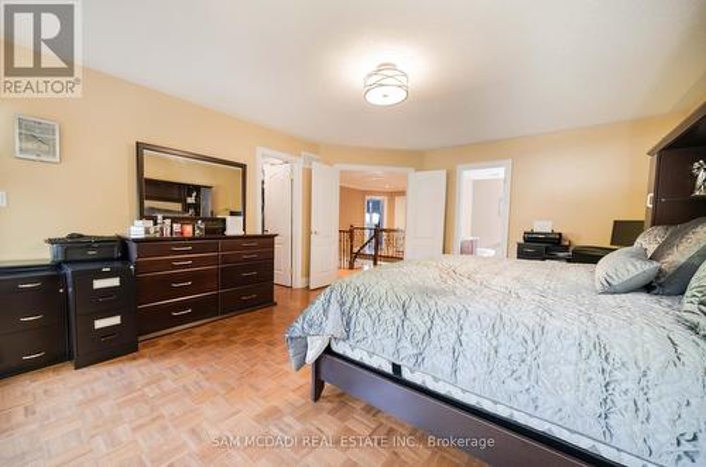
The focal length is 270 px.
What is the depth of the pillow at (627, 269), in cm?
130.6
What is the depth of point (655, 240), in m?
1.784
